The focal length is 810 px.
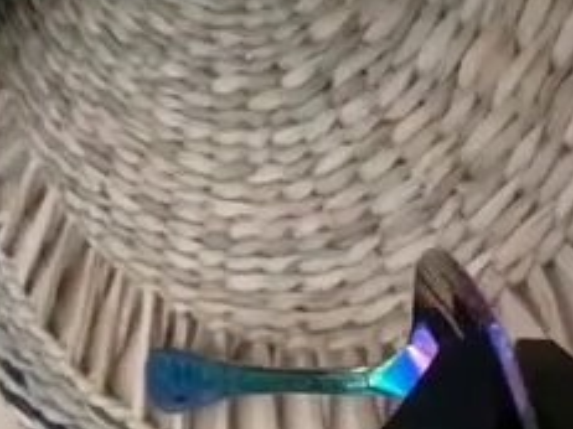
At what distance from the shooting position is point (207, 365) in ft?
0.677

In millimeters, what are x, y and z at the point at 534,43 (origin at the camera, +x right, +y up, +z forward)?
(47, 32, 147)

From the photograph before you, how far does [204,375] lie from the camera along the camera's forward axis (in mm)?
207

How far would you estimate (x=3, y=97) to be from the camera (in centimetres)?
27.4

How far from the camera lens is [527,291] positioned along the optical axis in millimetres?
149

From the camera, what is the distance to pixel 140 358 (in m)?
0.225

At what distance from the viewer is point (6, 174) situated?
27.4 cm

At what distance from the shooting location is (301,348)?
186 millimetres

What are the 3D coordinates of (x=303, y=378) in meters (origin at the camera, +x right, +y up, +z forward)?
(0.005, -0.037, 0.185)

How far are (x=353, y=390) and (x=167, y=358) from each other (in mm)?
61

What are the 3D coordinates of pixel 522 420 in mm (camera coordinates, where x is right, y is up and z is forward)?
(26, -23, 85)

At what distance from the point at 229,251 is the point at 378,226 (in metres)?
0.045

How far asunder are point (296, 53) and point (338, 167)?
29 millimetres

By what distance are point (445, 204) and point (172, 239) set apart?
0.083 m

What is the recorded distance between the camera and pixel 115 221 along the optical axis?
0.763 ft

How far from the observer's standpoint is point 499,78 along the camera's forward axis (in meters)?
0.152

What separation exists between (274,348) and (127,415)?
0.190 feet
